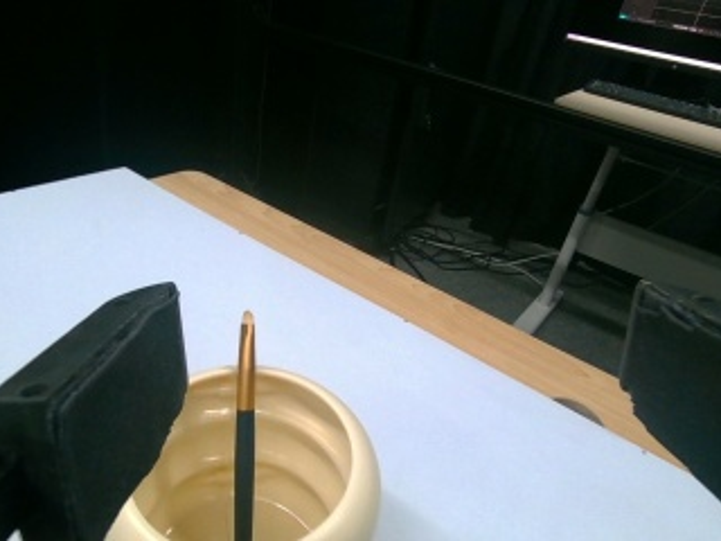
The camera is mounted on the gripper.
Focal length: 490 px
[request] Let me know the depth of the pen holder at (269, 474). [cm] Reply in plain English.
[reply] The estimated depth of the pen holder at (269, 474) from the camera is 24.3 cm.
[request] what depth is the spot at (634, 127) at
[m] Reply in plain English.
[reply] The depth of the spot at (634, 127) is 0.949 m.
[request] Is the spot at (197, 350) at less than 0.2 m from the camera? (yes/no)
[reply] no
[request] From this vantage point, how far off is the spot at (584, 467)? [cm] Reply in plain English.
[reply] From the viewpoint of this photo, the spot at (584, 467) is 32.6 cm away.
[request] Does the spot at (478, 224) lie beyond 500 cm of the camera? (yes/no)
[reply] no
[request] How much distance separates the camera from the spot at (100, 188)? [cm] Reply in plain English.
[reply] The camera is separated from the spot at (100, 188) by 52.8 cm.
